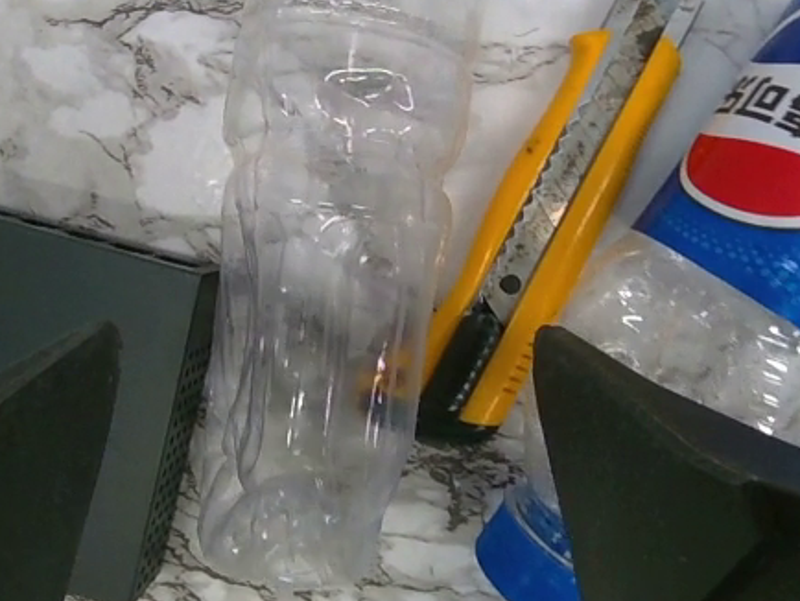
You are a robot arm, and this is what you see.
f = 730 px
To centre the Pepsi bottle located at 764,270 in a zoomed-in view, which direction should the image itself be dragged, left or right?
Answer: left
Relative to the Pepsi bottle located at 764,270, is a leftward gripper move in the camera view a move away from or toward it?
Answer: away from
